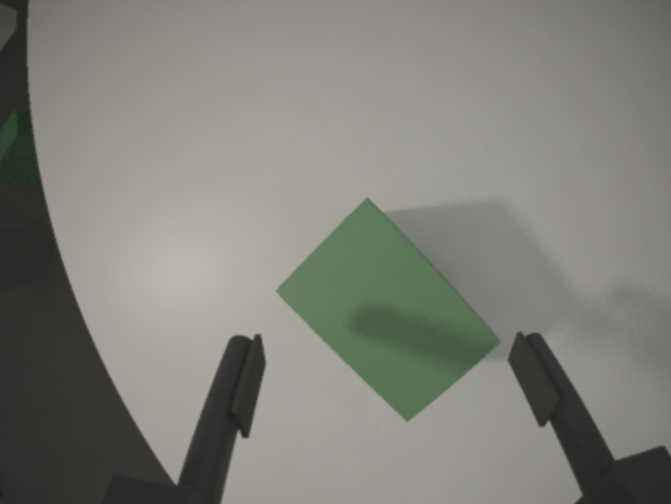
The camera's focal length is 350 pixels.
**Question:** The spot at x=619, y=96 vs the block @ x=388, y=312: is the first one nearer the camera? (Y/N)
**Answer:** N

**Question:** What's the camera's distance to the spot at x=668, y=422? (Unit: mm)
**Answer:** roughly 187 mm

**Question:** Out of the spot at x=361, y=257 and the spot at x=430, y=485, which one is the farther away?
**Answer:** the spot at x=430, y=485

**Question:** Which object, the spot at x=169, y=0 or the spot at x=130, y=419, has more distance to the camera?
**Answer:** the spot at x=130, y=419

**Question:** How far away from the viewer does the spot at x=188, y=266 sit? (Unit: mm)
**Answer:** roughly 251 mm

